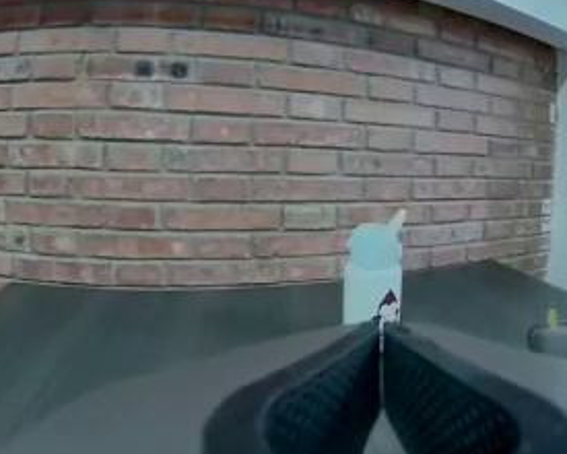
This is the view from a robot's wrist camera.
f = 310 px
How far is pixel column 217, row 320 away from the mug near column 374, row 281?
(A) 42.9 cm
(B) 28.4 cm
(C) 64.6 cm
(B) 28.4 cm
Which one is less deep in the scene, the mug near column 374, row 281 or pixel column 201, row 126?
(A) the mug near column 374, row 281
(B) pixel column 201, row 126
(A) the mug near column 374, row 281
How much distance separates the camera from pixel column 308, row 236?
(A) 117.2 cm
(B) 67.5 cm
(B) 67.5 cm
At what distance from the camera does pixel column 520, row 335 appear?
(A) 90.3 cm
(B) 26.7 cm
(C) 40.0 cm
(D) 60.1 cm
(C) 40.0 cm
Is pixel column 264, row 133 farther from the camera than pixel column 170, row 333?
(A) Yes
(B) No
(A) Yes
